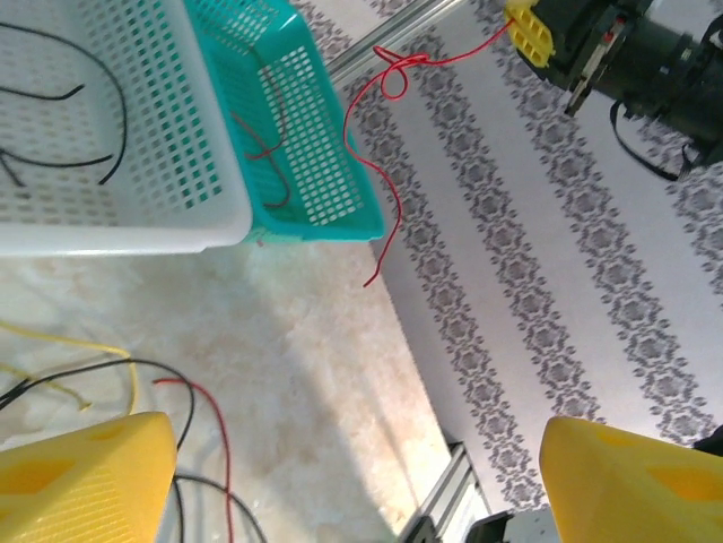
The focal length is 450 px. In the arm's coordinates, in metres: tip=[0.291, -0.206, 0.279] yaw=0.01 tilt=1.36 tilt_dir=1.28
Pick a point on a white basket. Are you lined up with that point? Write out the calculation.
White basket: pixel (174, 197)
Spot straight below the gripper: left of the picture
Error right in the picture ≈ 0.021 m
Error up in the picture ≈ 0.259 m
Picture right, in the arm's axes = (cos(yaw), sin(yaw)) = (cos(0.01), sin(0.01)) = (1.000, 0.010)
Picture up, in the arm's axes = (-sin(yaw), cos(yaw)) = (-0.010, 1.000)
Move = error right * picture right + error up * picture up = 0.021 * (1.000, 0.010) + 0.259 * (-0.010, 1.000) = (0.018, 0.259) m
Goal = tip + move = (0.291, -0.206) + (0.018, 0.259) = (0.309, 0.053) m
Distance to move = sqrt(0.018^2 + 0.259^2) = 0.260 m
Lined up (within 0.02 m)? 0.260 >= 0.02, so no
